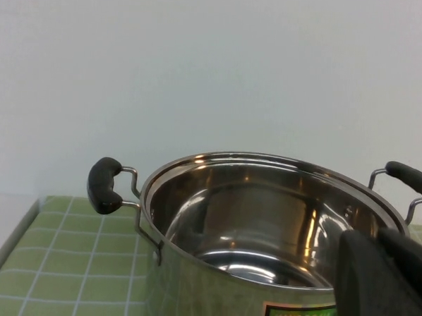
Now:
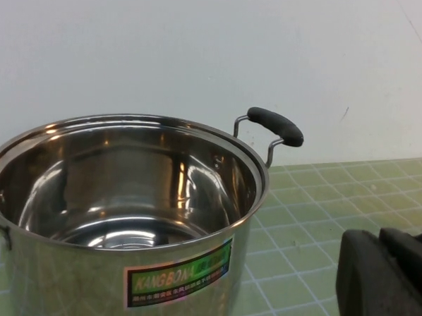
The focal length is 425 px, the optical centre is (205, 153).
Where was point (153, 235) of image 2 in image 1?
[273, 275]
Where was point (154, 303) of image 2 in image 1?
out of view
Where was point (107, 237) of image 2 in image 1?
[230, 267]
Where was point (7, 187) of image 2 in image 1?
[157, 206]
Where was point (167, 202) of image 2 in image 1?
[295, 246]
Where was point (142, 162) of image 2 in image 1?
[274, 202]
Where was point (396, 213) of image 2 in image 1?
out of view
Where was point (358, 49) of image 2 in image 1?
out of view
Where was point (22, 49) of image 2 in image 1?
[182, 85]
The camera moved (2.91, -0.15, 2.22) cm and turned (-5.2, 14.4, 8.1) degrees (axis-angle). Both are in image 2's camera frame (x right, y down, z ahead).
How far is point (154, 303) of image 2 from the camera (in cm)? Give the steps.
Same point in image 1: out of view, so can't triangulate
Estimated depth ≈ 30.2 cm
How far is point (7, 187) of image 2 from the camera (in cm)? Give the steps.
Same point in image 1: (157, 206)
Lens distortion: small
Without the rotation = (157, 206) rotated by (5.2, -14.4, -8.1) degrees = (50, 183)
Parallax in x = 50 - 7 = 43 px
Pixels from centre = 50 - 205 = -155 px
Depth = (focal length * move right - pixels from centre * move ahead) / parallax = (425 * 2.91 - (-155) * 2.22) / 43 = (1236.75 - (-344.1)) / 43 = 1580.85 / 43 = 36.8 cm
